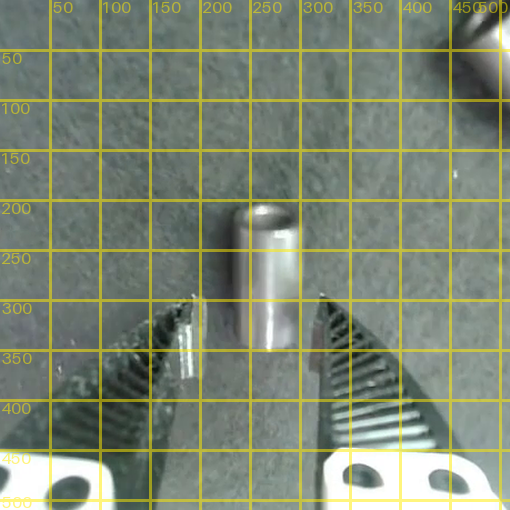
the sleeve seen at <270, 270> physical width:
1.9 cm
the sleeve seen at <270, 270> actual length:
4.2 cm
